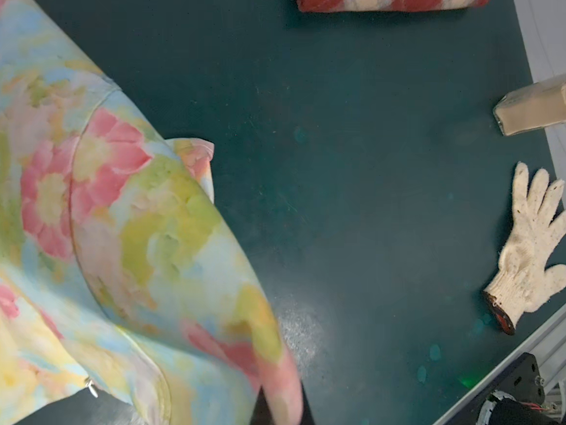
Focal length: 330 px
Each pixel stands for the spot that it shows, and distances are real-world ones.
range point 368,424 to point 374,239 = 18 centimeters
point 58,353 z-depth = 21 centimeters
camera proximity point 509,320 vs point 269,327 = point 269,327
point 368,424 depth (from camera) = 34 centimeters
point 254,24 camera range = 30 centimeters
